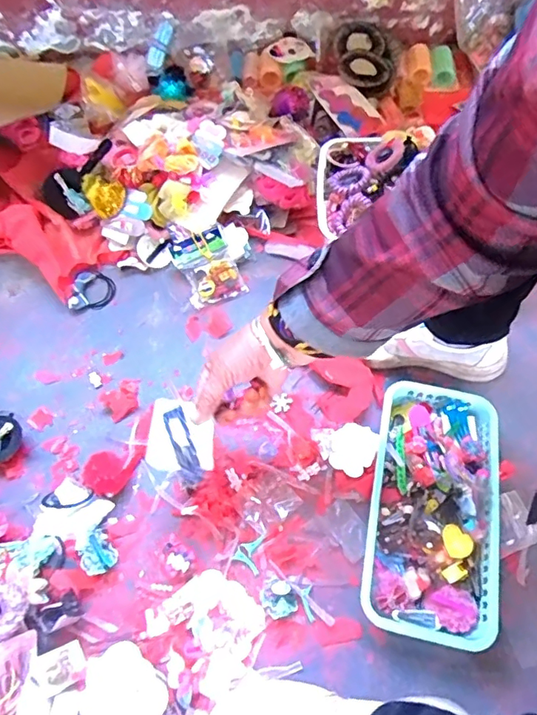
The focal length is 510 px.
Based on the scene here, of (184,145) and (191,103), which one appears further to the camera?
(191,103)

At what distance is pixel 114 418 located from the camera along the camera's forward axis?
2.066 feet

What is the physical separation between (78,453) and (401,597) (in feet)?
1.281

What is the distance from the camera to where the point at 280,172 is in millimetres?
750

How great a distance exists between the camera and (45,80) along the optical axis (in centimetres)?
95.2

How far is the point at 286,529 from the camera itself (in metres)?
0.561

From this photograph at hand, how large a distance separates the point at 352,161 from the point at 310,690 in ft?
2.132

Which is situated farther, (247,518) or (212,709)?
(247,518)

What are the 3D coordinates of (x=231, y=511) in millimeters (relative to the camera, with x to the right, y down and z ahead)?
(-41, 171, 566)

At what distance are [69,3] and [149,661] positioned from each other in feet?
3.392

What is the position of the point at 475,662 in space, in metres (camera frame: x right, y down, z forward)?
(0.203, 0.301, 0.501)

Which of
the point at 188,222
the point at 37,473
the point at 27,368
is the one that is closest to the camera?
the point at 37,473

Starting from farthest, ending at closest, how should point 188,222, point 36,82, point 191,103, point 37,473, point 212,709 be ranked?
point 36,82 > point 191,103 > point 188,222 > point 37,473 > point 212,709

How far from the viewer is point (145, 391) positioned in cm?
64.8

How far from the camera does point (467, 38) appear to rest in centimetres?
96.0

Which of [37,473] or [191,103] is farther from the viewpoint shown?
[191,103]

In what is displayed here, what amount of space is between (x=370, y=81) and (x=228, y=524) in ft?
2.674

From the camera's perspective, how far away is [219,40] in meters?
0.947

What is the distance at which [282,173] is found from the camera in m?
0.750

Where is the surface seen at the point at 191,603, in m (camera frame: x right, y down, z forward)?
(-0.078, 0.249, 0.517)

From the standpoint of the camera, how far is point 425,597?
513 mm

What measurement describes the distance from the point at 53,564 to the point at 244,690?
0.224m

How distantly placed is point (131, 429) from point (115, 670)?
25.1 centimetres
